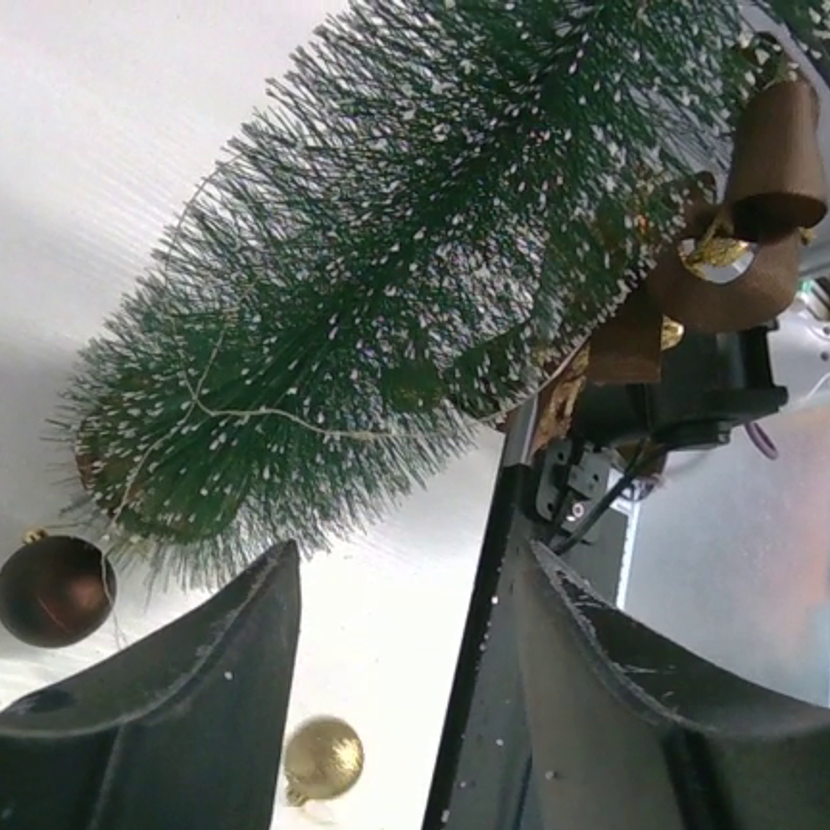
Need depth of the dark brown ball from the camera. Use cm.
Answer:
30.7
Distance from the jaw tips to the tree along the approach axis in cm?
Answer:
9.3
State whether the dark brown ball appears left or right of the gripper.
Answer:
left
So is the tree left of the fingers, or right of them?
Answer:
right
